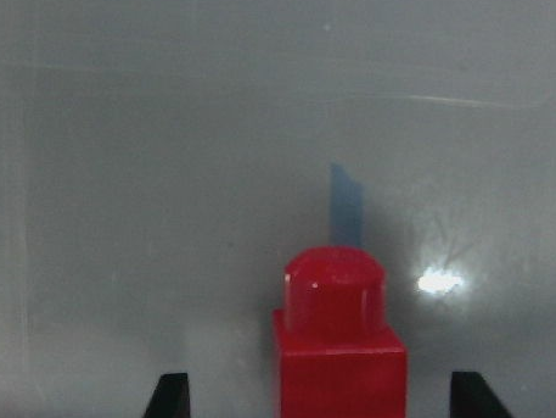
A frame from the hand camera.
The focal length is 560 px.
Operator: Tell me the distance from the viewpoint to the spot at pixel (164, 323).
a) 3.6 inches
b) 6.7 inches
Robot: b
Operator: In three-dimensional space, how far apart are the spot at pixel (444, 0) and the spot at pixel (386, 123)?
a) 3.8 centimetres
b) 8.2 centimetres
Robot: a
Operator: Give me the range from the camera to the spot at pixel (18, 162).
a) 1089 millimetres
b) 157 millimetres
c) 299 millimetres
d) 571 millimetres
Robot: b
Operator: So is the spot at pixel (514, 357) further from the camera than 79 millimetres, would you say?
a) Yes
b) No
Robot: a
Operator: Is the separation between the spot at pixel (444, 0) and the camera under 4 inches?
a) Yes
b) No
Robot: b
